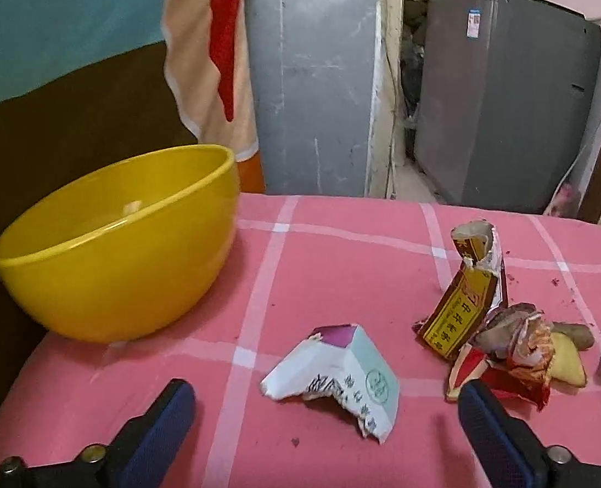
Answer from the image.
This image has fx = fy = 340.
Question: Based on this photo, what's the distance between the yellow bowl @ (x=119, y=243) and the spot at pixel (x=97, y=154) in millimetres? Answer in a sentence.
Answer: The distance from the yellow bowl @ (x=119, y=243) to the spot at pixel (x=97, y=154) is 138 millimeters.

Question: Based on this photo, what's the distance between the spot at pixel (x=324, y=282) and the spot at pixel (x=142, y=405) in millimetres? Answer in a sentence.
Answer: The distance from the spot at pixel (x=324, y=282) to the spot at pixel (x=142, y=405) is 109 millimeters.

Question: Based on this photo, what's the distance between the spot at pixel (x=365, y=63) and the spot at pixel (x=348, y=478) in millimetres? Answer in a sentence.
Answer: The distance from the spot at pixel (x=365, y=63) to the spot at pixel (x=348, y=478) is 570 millimeters.

